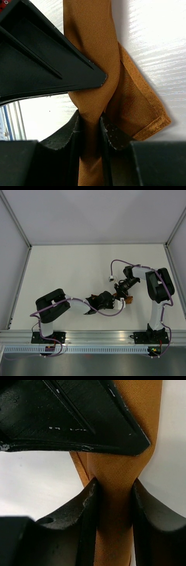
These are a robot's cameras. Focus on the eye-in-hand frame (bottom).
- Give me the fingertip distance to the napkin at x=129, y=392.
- ~2.5 in.
